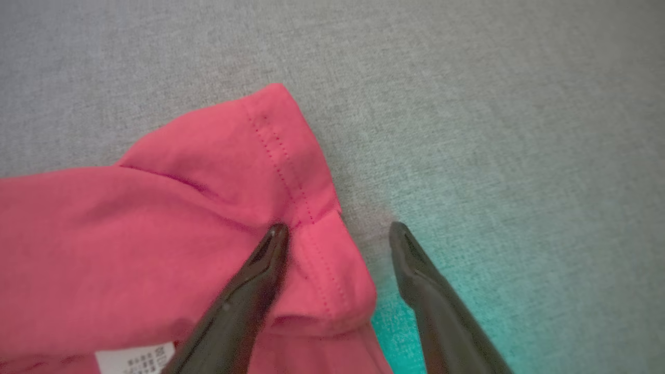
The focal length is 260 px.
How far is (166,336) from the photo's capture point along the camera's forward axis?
3.53 inches

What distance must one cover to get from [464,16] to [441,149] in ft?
0.27

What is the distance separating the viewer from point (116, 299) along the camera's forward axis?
9.1 centimetres

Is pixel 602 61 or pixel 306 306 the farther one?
pixel 602 61

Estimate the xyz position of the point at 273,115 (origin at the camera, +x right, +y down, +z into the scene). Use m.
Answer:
(-0.023, -0.028, 0.101)

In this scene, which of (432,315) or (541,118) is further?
(541,118)

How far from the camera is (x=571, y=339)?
90 millimetres

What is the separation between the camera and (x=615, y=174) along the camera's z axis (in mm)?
103

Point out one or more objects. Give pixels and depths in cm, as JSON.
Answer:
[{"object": "garment", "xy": [208, 182], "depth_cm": 10.0}, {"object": "white label", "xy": [135, 358], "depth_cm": 8.8}]

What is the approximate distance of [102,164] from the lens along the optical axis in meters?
0.11

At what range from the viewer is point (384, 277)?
0.10 meters

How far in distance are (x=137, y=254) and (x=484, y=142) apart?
145 mm

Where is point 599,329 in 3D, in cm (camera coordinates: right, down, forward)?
(9.8, 5.2, 9.0)

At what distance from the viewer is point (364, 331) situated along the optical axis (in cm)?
9.3

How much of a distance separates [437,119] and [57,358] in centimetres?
17.5

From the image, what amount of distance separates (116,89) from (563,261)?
20.7 cm

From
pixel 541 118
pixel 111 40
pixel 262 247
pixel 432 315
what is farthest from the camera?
pixel 111 40

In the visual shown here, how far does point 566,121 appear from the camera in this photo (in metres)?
0.11
